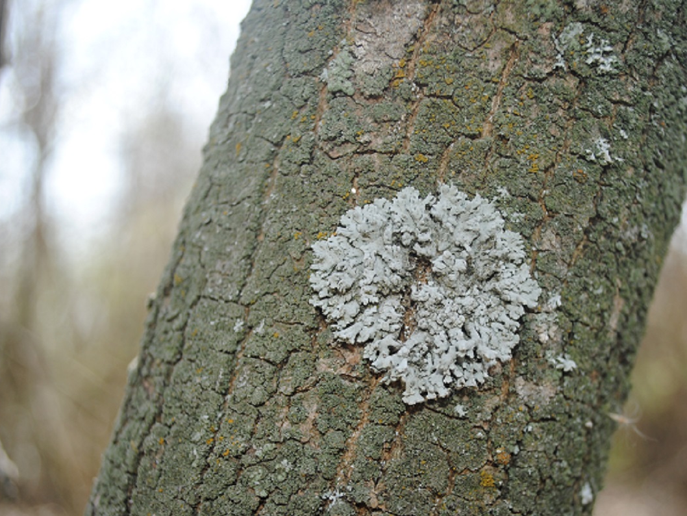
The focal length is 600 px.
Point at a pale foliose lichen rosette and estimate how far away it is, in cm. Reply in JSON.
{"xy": [426, 288], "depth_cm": 16.5}
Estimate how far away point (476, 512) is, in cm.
16.2
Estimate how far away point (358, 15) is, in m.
0.170
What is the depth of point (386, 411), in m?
0.162
